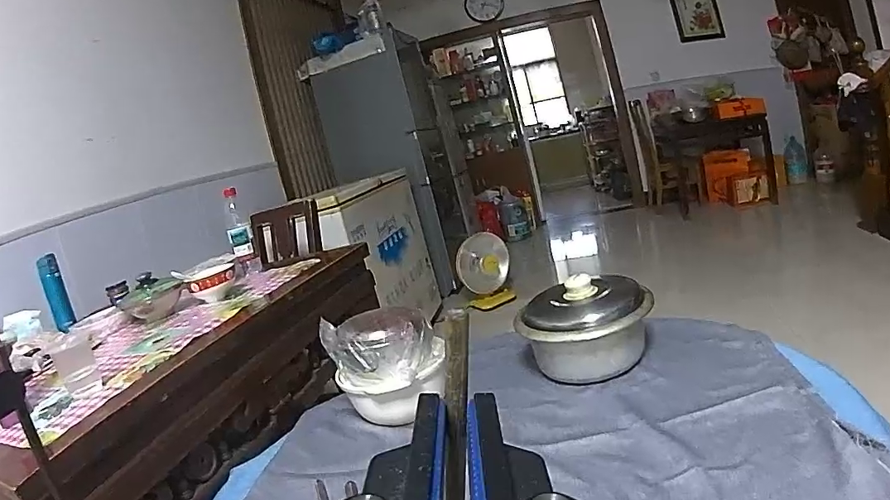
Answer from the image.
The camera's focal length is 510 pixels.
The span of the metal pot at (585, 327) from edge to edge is 20cm.
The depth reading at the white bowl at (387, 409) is 73cm.
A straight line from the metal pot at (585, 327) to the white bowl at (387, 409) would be 31cm long.
